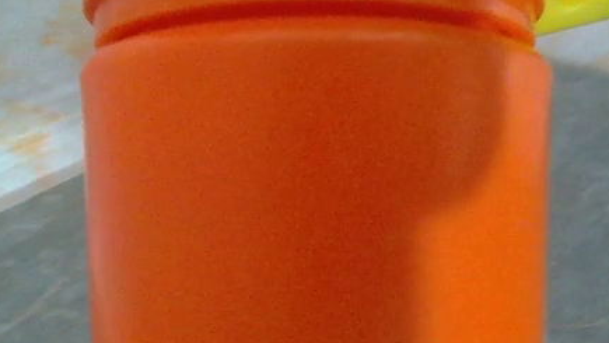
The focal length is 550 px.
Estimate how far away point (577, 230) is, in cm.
35.1
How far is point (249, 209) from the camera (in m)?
0.05
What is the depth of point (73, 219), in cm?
41.0
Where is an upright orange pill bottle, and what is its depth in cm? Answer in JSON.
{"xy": [314, 268], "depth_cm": 4.8}
